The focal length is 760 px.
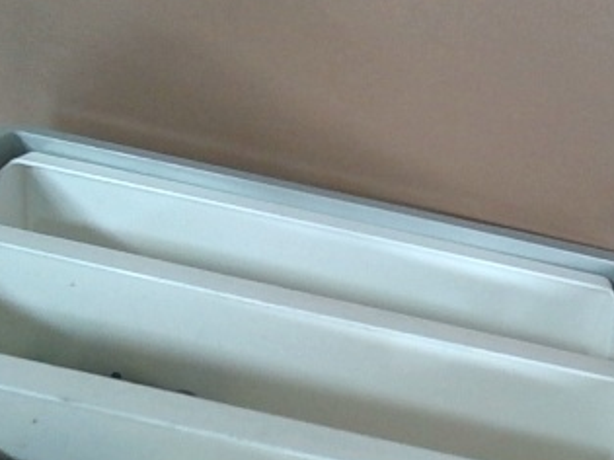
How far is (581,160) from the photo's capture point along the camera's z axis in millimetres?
294

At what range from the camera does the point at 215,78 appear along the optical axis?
0.322 m

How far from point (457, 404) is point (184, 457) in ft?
0.322

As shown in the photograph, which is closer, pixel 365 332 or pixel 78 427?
pixel 78 427

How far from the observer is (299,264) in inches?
12.44

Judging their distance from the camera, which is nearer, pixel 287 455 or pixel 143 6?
pixel 287 455

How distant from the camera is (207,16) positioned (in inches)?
12.31

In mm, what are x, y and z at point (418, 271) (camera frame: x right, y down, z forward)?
(46, 17, 305)

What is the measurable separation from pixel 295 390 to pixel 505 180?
0.122 meters

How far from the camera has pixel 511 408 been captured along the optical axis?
9.58 inches

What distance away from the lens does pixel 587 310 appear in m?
0.291

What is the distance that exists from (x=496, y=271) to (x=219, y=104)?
0.441 feet

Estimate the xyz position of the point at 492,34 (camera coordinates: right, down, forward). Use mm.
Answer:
(72, -76, 285)

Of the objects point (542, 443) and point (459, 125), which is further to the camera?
point (459, 125)

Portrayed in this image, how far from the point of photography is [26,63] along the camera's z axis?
34.2 centimetres

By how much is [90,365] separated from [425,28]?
0.175 meters

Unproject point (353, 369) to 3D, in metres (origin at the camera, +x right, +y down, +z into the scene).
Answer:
(0.016, 0.046, 0.253)

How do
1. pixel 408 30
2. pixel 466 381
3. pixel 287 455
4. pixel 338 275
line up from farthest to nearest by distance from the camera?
pixel 338 275 → pixel 408 30 → pixel 466 381 → pixel 287 455

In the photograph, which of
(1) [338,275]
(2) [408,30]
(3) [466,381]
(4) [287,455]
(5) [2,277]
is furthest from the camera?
(1) [338,275]

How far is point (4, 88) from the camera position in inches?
13.75

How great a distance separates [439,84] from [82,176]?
0.149 m

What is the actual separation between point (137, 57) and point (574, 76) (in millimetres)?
178

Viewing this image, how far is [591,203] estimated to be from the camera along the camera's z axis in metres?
0.300
